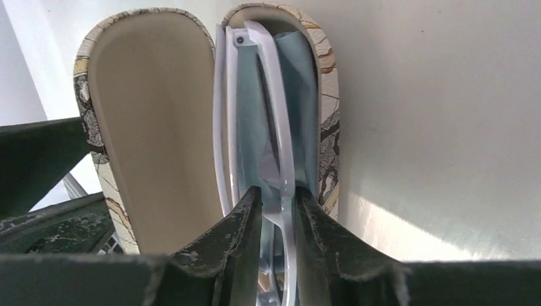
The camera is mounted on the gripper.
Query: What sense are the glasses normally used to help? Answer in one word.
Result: Sight
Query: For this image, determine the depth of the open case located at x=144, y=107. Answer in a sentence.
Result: The range from the camera to the open case located at x=144, y=107 is 119 millimetres.
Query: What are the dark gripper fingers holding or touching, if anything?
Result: the glasses in the case
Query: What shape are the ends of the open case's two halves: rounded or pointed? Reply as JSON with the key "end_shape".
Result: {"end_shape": "rounded"}
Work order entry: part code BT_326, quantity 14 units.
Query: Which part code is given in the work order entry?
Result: The part code is BT_326.
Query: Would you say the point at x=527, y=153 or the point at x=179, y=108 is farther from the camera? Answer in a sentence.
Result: Between the point at x=179, y=108 and the point at x=527, y=153, the one that lies farther from the camera is the point at x=179, y=108.
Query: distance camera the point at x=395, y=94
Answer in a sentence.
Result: In this image, the depth of the point at x=395, y=94 is roughly 111 millimetres.
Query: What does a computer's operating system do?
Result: It manages the computer's hardware and lets other programs run on it.
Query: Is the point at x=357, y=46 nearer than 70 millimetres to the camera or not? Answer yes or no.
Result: no
